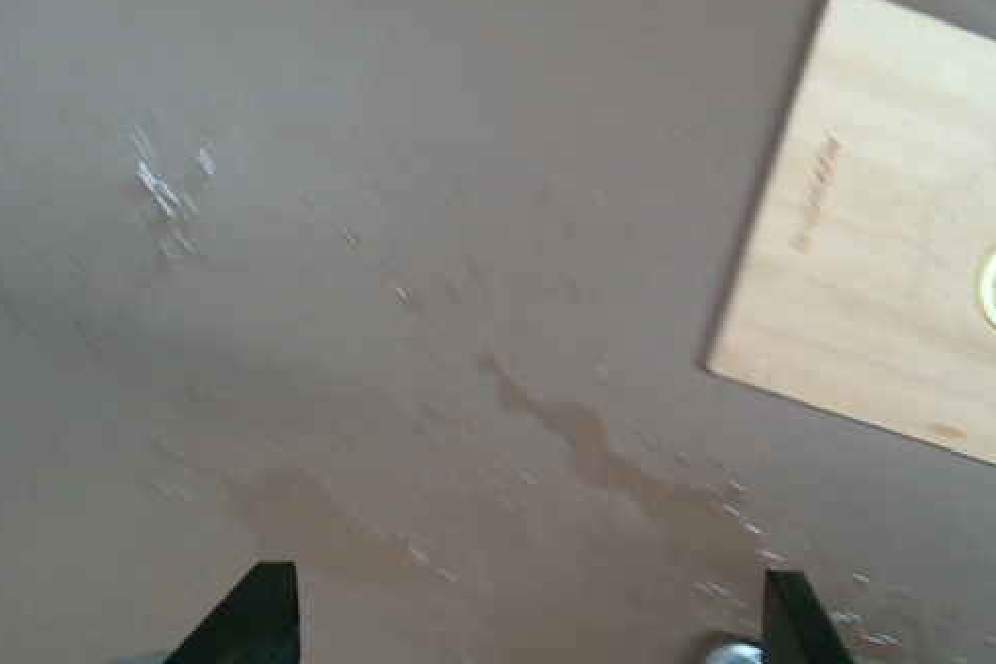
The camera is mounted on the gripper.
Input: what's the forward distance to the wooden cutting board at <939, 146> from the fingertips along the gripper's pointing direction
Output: Around 32.0 centimetres to go.
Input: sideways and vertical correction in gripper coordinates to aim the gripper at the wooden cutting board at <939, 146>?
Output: It's 22.4 centimetres to the right and 13.5 centimetres up in the gripper's frame.
